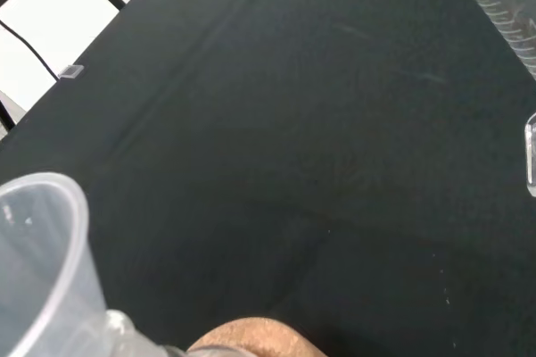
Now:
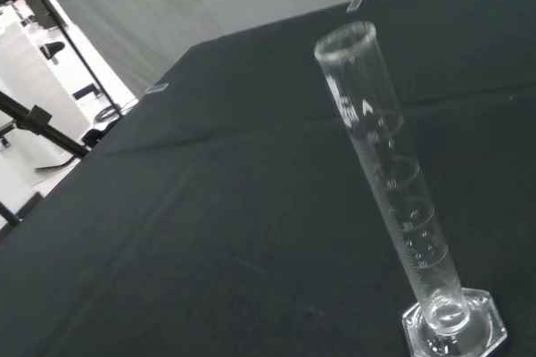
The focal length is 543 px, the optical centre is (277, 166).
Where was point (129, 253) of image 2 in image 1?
[221, 29]
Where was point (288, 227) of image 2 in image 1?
out of view
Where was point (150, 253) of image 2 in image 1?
[241, 28]
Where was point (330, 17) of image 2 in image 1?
out of view
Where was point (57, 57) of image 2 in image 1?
out of view
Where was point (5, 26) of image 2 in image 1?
out of view
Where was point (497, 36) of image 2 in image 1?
out of view
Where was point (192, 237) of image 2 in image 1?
[289, 6]
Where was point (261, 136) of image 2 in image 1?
out of view
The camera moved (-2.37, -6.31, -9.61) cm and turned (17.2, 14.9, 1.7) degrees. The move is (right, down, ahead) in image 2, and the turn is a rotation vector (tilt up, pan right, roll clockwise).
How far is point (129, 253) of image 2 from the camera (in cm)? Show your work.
Same point in image 1: (221, 29)
Lens distortion: small
With the camera's turn undone = (221, 29) rotated by (-17.2, -14.9, -1.7) degrees = (72, 196)
Parallax in x = 72 − 129 = -57 px
Pixels from centre = 72 − 277 = -205 px
Depth = (focal length × move right − pixels from centre × move ahead) / parallax = (543 × (-2.37) − (-205) × (-9.61)) / (-57) = (-1286.91 − 1970.05) / (-57) = -3256.96 / (-57) = 57.1 cm
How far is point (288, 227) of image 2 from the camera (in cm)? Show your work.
Same point in image 1: out of view, so can't triangulate
Depth by eye ≈ 48.6 cm
